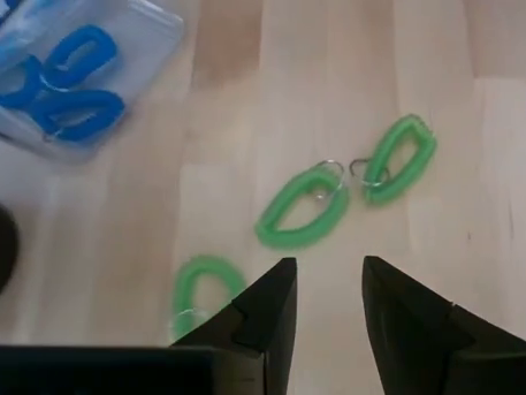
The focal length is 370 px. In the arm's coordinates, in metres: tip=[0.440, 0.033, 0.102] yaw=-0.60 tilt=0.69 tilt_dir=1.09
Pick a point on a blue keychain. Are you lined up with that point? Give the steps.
Blue keychain: pixel (62, 76)
Where the gripper would land if lowered vertically: (335, 310)
Offset right in the picture ≈ -0.186 m
Offset up in the picture ≈ 0.157 m
Picture right, in the arm's axes = (cos(yaw), sin(yaw)) = (cos(-0.60), sin(-0.60)) = (0.825, -0.565)
Picture up, in the arm's axes = (-sin(yaw), cos(yaw)) = (0.565, 0.825)
Move = offset right * picture right + offset up * picture up = -0.186 * (0.825, -0.565) + 0.157 * (0.565, 0.825) = (-0.065, 0.235) m
Goal = tip + move = (0.440, 0.033) + (-0.065, 0.235) = (0.375, 0.268) m
Distance to move = sqrt((-0.065)^2 + 0.235^2) = 0.244 m
Lined up (within 0.02 m)? 0.244 >= 0.02, so no
